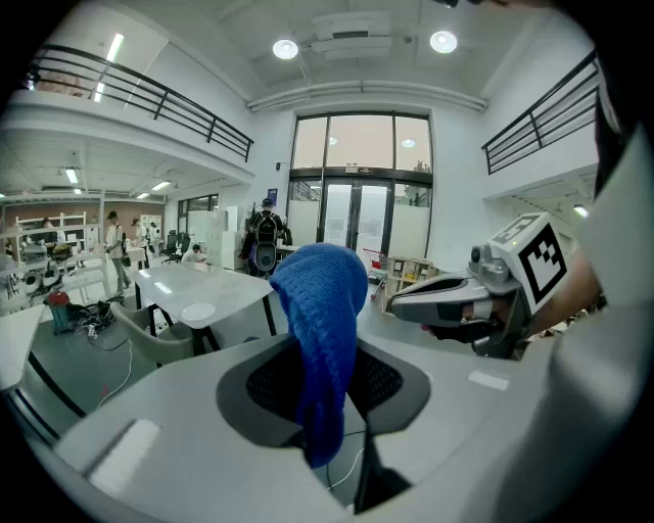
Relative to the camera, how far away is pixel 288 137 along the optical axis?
11.937 ft

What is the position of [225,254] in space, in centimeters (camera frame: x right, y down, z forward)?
(-282.3, -12.6, 396.5)

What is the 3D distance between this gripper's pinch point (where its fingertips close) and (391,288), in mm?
2374

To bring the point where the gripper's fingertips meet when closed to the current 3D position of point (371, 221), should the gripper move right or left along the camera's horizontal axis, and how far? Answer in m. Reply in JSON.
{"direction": "right", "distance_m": 1.127}

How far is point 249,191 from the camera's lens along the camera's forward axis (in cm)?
415.3

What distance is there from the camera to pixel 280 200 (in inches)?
153.30

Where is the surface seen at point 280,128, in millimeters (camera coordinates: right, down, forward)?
(-1294, -3919, 3668)

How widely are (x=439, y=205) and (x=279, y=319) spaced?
3.788 metres

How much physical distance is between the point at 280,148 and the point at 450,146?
438.0cm

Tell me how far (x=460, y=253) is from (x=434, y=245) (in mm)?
629

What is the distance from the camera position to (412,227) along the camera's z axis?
10.808 ft

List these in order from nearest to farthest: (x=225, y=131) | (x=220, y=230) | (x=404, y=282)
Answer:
(x=404, y=282), (x=225, y=131), (x=220, y=230)

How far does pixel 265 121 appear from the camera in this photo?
377.7cm

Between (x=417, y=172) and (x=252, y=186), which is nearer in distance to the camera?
(x=417, y=172)

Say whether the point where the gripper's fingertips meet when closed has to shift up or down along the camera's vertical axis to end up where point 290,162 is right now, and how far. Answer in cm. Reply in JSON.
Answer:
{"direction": "up", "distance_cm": 281.6}

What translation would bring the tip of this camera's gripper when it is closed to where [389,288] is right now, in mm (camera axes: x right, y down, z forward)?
(1004, 398, 2123)

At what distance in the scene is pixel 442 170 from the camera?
2.636 metres

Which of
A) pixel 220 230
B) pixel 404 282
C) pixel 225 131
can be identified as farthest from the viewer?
pixel 220 230

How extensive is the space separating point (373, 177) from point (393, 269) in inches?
98.03

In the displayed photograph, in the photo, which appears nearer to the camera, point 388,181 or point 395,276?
point 395,276

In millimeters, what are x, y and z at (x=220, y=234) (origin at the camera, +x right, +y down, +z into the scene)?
(-3105, -746, 4069)

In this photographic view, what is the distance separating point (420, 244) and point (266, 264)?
3373 mm

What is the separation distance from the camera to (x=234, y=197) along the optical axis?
4356 mm

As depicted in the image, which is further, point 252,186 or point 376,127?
point 252,186

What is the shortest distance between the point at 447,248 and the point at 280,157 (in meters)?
4.791

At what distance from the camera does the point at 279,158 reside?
3.787 meters

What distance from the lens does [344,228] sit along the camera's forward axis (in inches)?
146.58
